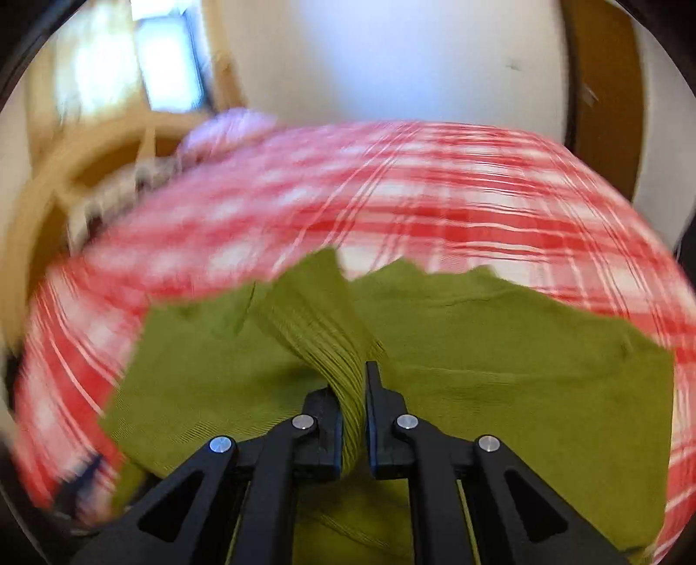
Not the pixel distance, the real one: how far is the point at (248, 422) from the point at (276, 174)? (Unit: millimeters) They're about 598 mm apart.
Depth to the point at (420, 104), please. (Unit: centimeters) It's 156.2 cm away.
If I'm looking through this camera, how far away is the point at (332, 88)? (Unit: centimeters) Close to 161.2 cm.
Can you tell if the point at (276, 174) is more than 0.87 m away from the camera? no
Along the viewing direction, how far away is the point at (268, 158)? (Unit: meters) Somewhere near 0.768 m.
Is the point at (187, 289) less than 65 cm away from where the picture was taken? yes
